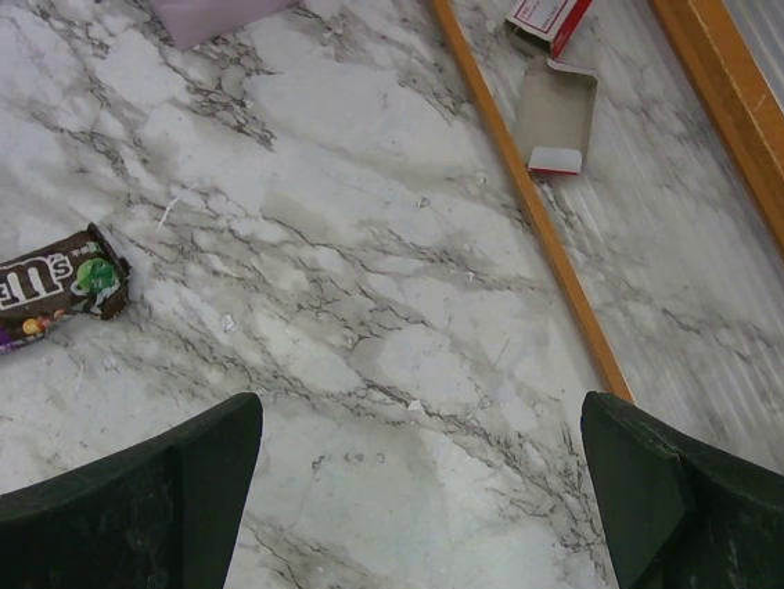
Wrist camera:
Query: how much further forward from the jaw tips to the brown candy bar
I need it in centimetres.
Result: 13.3 cm.
Query: Need the left-right offset of the brown candy bar wrt the fingertips. I need it in centimetres.
Result: 19.2 cm left.
